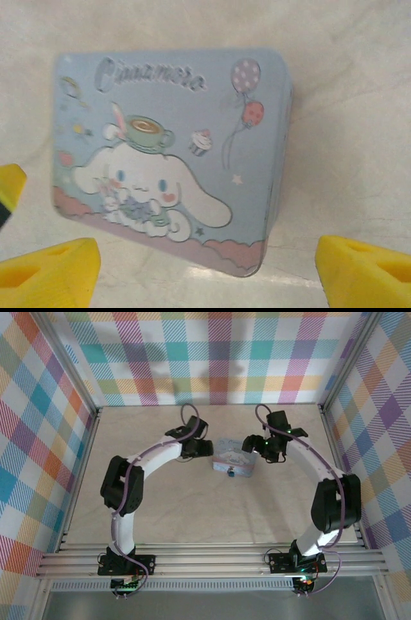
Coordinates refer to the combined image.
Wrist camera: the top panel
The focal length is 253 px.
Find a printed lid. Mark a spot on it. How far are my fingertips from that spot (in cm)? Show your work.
Where the fingertips would meet: pixel (206, 250), depth ≈ 9.3 cm
Printed lid: pixel (174, 144), depth ≈ 15.5 cm
Forward = object depth − fingertip depth = 15.5 − 9.3 = 6.2 cm
Right of the fingertips ≈ -1.9 cm
Down from the fingertips ≈ -4.1 cm
Distance = √(forward² + right² + down²) = √(6.2² + (-1.9)² + (-4.1)²) = 7.7 cm
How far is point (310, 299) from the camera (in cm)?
20.5
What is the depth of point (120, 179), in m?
0.176
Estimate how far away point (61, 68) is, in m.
0.187
